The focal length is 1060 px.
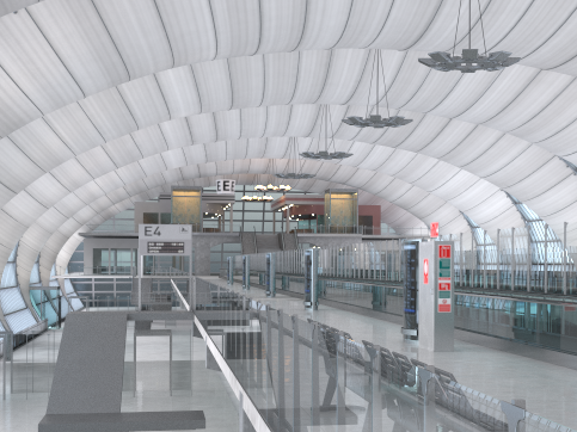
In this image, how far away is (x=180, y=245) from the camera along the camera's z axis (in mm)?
32267

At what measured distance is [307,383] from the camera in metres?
6.83

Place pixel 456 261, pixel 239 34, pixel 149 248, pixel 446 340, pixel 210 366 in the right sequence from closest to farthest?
1. pixel 446 340
2. pixel 210 366
3. pixel 456 261
4. pixel 149 248
5. pixel 239 34

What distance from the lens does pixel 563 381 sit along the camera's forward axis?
41.7 ft

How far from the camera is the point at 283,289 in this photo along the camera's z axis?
49.9m

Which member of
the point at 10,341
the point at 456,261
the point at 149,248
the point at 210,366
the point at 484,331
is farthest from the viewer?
the point at 10,341

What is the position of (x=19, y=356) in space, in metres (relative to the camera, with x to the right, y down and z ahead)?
(-12.49, 6.59, 50.60)

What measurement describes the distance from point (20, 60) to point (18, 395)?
16.3 meters

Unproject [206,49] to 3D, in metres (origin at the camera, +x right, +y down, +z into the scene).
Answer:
(-3.61, -7.39, 47.99)

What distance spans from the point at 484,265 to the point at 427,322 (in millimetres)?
6400

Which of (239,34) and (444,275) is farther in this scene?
(239,34)

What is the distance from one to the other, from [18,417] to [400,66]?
30.9 meters

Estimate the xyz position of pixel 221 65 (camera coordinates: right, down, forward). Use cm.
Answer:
(-377, -863, 6169)

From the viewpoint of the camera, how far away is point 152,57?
47.1m

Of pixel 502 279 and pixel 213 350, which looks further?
pixel 502 279

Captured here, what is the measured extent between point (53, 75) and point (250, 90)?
2113 cm

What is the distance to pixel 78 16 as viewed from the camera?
1677 inches

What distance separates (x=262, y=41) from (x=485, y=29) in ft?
33.3

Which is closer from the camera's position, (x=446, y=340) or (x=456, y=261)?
(x=446, y=340)

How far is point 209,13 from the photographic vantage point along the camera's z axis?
4471 centimetres

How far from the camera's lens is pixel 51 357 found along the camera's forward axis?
50757 millimetres

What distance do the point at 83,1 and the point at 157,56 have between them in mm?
5707

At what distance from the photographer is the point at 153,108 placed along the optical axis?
64.3 m
